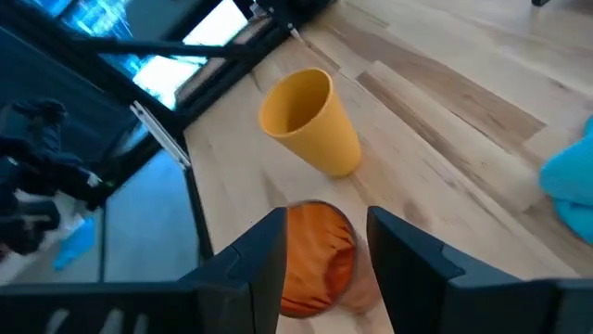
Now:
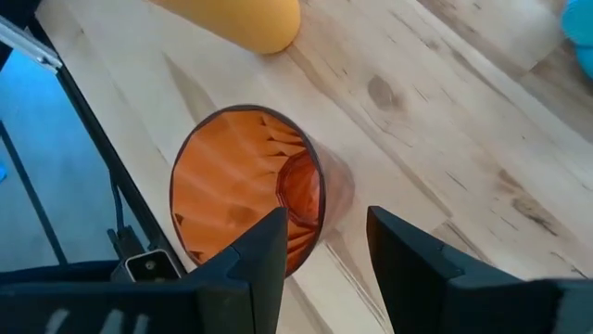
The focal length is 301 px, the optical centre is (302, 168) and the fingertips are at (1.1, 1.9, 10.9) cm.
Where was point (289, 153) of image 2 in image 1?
[337, 247]
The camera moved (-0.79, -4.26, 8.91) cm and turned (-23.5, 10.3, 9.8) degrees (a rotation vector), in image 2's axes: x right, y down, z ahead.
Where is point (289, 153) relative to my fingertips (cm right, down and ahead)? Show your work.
In image 1: (337, 247)
Lens distortion: small
With the camera's turn undone = (337, 247) rotated by (23.5, -10.3, -9.8) degrees = (284, 119)
Shift in y = 119 − 153 = -34 px
Pixels from centre = 119 − 168 = -49 px
Depth = (focal length × move down − pixels from centre × move ahead) / shift = (301 × (-4.26) − (-49) × 8.91) / (-34) = (-1282.26 − (-436.59)) / (-34) = -845.67 / (-34) = 24.9 cm
Right of the camera = (x − centre x) × depth / focal length = (289 − 302) × 24.9 / 301 = -1.1 cm
Down from the camera = (y − centre y) × depth / focal length = (153 − 168) × 24.9 / 301 = -1.2 cm
From the fingertips = (right, down, depth) − fingertips = (-1.1, -1.2, 24.9) − (1.1, 1.9, 10.9) = (-2.2, -3.1, 14.0) cm
Between the fingers? no
